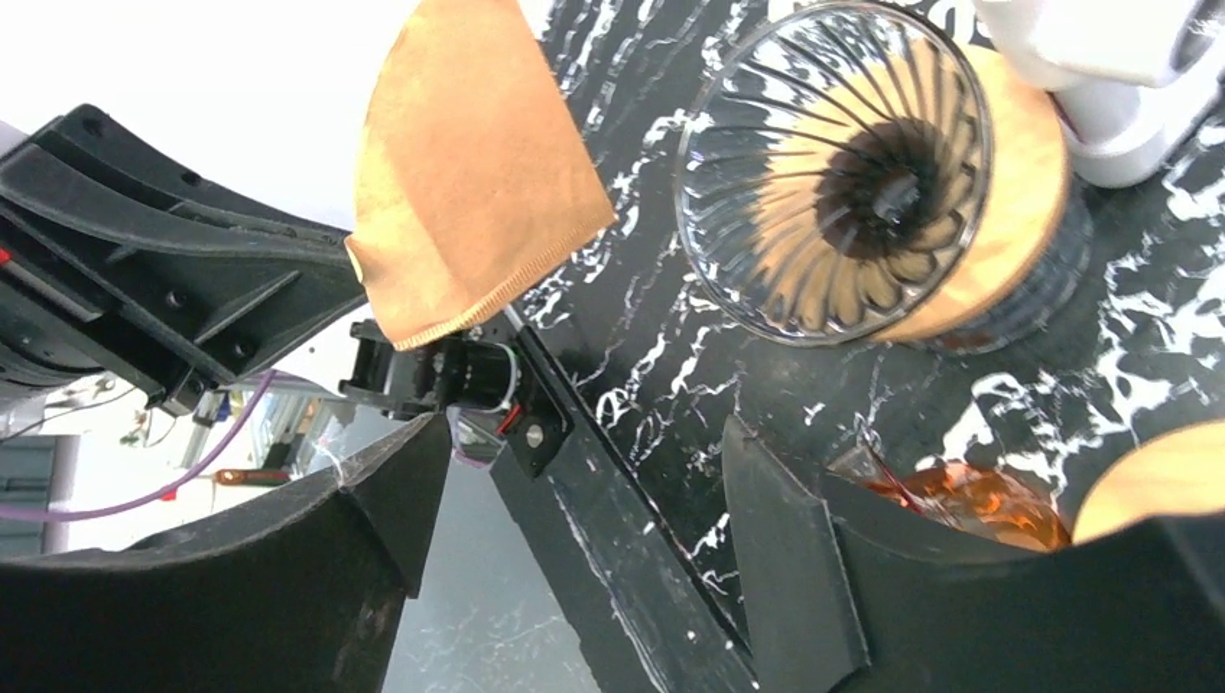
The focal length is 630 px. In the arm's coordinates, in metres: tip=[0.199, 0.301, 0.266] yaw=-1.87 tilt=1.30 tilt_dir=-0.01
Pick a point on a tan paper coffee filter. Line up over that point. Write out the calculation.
Tan paper coffee filter: at (483, 201)
Spot straight below the gripper: (945, 484)
Offset right in the picture ≈ -0.068 m
Offset up in the picture ≈ 0.096 m
Picture right, in the arm's axes = (cos(yaw), sin(yaw)) = (cos(-1.87), sin(-1.87)) = (-0.295, -0.956)
Picture up, in the arm's axes = (-sin(yaw), cos(yaw)) = (0.956, -0.295)
Move = offset right × picture right + offset up × picture up = -0.068 × (-0.295, -0.956) + 0.096 × (0.956, -0.295) = (0.112, 0.037) m
New position = tip + move = (0.199, 0.301) + (0.112, 0.037) = (0.311, 0.338) m
Length of the move = √(0.112² + 0.037²) = 0.118 m
Lined up before moving (within 0.02 m)? 0.118 ≥ 0.02, so no
